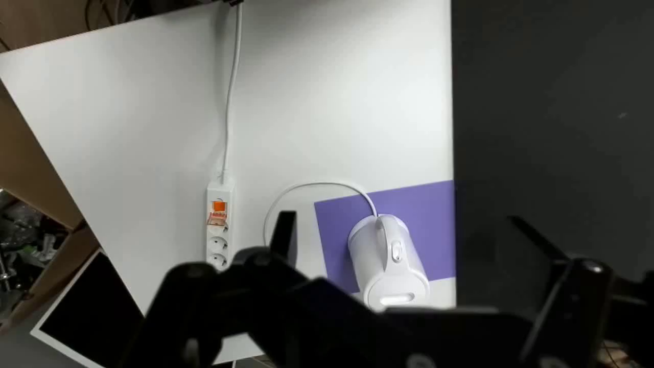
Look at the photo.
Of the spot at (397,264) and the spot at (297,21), the spot at (397,264) is higher.
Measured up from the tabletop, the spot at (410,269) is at 175 millimetres.
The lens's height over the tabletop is 677 millimetres.
